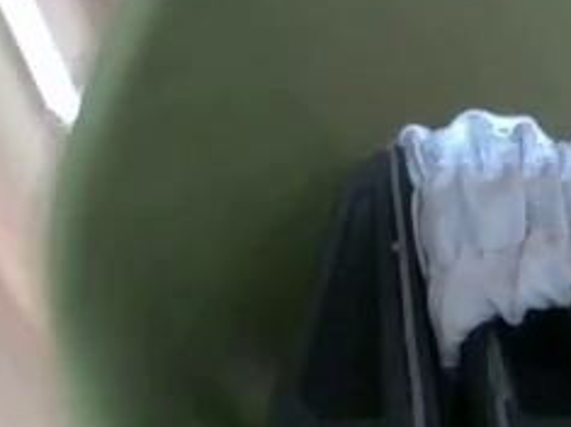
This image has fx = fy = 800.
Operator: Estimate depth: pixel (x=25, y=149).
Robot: about 23.4 inches
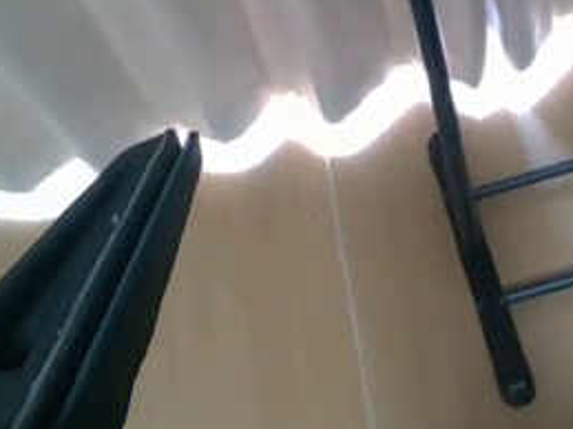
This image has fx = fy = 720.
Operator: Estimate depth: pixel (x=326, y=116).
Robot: about 41.3 inches
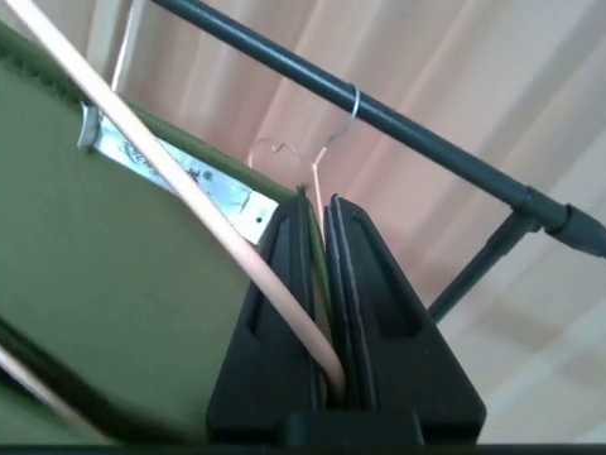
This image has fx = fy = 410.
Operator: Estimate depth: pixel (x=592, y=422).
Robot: about 29.0 inches
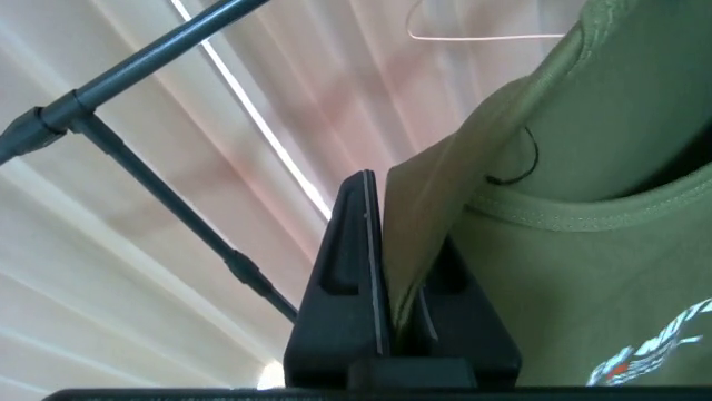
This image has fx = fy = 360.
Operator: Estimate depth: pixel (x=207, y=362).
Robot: about 48.7 inches
